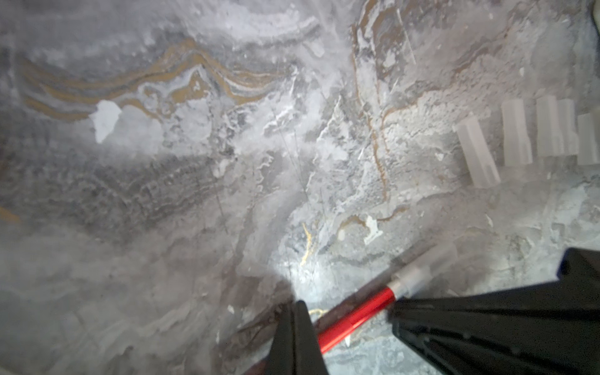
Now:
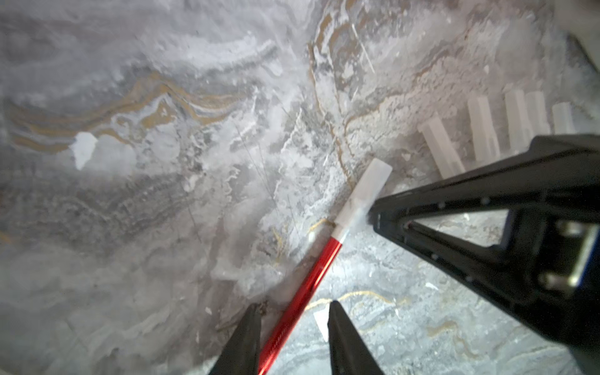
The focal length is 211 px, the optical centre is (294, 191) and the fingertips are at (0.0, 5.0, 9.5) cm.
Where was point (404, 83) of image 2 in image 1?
[443, 78]
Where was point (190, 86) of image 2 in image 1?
[226, 59]
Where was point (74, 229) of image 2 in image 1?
[90, 211]
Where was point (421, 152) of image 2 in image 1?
[454, 153]
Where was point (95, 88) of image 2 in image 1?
[122, 51]
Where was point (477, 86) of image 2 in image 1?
[511, 88]
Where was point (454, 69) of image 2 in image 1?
[492, 68]
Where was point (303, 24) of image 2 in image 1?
[349, 3]
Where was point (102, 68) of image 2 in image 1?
[131, 28]
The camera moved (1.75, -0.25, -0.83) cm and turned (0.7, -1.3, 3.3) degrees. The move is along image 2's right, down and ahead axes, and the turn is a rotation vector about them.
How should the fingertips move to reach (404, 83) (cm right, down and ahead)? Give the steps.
Same point in image 1: (443, 78)
Lens distortion: small
With the camera's turn undone = (443, 78) rotated by (-0.7, 1.3, -3.3) degrees = (442, 71)
Parallax in x = 442 − 404 = 38 px
Pixels from centre = 442 − 294 = 148 px
Depth = (focal length × move right − pixels from centre × move ahead) / parallax = (211 × 1.75 − 148 × (-0.83)) / 38 = (369.25 − (-122.84)) / 38 = 492.09 / 38 = 12.9 cm
Right of the camera ≈ 6.8 cm
Down from the camera ≈ -6.2 cm
Offset = (right, down, depth) − fingertips = (6.8, -6.2, 12.9) − (0.0, 5.0, 9.5) = (6.8, -11.2, 3.4) cm
Between the fingers? no
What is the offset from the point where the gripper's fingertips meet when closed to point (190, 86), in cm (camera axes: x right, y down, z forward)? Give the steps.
Same point in image 1: (226, 59)
Lens distortion: small
With the camera's turn undone = (226, 59) rotated by (-0.7, 1.3, -3.3) degrees = (224, 67)
Parallax in x = 224 − 190 = 34 px
Pixels from centre = 224 − 294 = -70 px
Depth = (focal length × move right − pixels from centre × move ahead) / parallax = (211 × 1.75 − (-70) × (-0.83)) / 34 = (369.25 − 58.1) / 34 = 311.15 / 34 = 9.2 cm
Right of the camera ≈ -4.5 cm
Down from the camera ≈ -4.3 cm
Offset = (right, down, depth) − fingertips = (-4.5, -4.3, 9.2) − (0.0, 5.0, 9.5) = (-4.5, -9.3, -0.3) cm
Between the fingers? no
